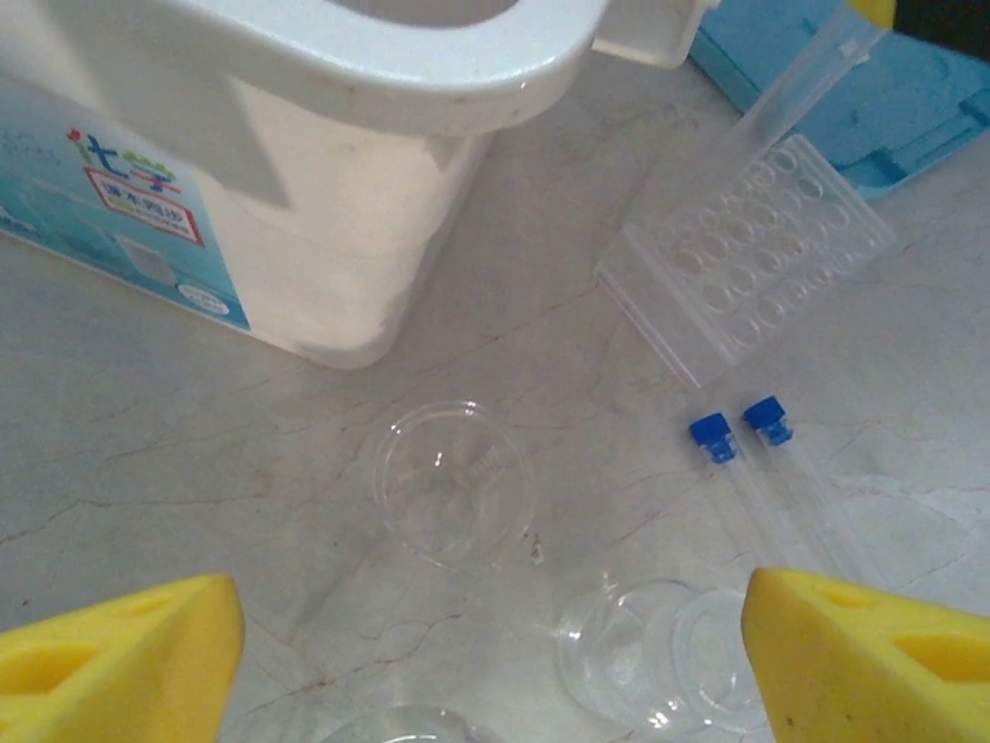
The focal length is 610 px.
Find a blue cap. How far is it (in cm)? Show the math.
Location: (768, 417)
Edge pixels: (756, 402), (784, 444)
Size in pixels = √((784 − 756)² + (444 − 402)²) = 50 px
Real size ≈ 2.2 cm
Depth = focal length × real size / size in pixels = 610 × 2.2 / 50 = 26.8 cm
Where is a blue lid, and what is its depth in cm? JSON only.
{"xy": [913, 104], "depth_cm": 40.0}
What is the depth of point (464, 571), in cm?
22.6
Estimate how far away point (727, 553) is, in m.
0.252
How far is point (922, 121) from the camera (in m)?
0.395
